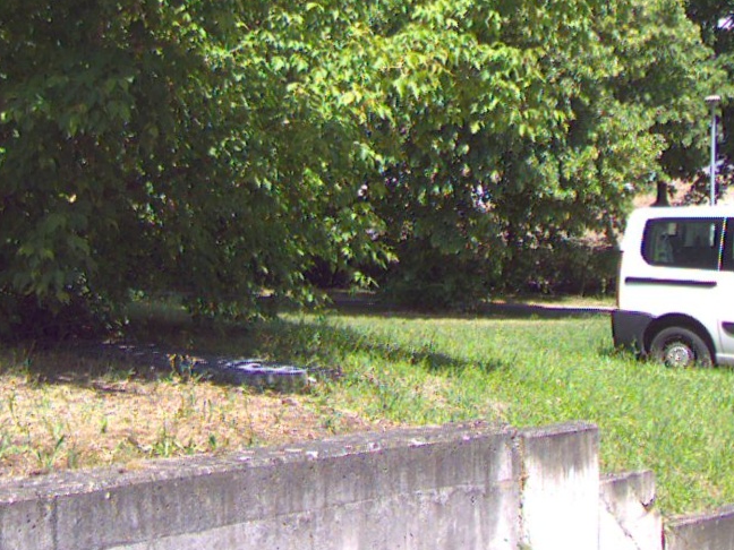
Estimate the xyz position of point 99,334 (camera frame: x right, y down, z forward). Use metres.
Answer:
(-1.82, 0.40, 7.44)

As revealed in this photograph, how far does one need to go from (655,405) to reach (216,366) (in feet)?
12.4

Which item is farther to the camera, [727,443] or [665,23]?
[665,23]

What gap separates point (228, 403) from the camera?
4590mm

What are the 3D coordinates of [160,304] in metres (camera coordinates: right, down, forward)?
(-1.92, 0.28, 10.26)

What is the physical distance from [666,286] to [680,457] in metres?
6.55

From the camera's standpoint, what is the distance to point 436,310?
20.6 meters

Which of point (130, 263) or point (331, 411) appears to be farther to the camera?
point (130, 263)

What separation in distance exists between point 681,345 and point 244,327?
6246 millimetres

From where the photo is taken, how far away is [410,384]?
6587 millimetres

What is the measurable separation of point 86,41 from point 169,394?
2.23 meters

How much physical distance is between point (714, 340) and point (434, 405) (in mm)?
8208

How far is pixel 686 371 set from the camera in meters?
11.1

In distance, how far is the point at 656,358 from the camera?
12719mm

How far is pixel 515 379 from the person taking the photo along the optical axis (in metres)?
8.44

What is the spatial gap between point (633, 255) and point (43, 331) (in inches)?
316

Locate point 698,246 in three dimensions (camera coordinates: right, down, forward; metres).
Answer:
(3.74, -0.33, 14.19)

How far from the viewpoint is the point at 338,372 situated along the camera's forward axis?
6.21 metres

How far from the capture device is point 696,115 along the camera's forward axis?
2838cm

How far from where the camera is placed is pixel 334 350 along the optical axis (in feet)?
24.3

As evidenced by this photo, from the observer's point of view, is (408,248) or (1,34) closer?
(1,34)

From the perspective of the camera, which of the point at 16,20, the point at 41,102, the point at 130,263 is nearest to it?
the point at 41,102

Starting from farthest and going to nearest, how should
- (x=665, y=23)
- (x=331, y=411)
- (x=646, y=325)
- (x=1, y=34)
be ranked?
(x=665, y=23), (x=646, y=325), (x=1, y=34), (x=331, y=411)
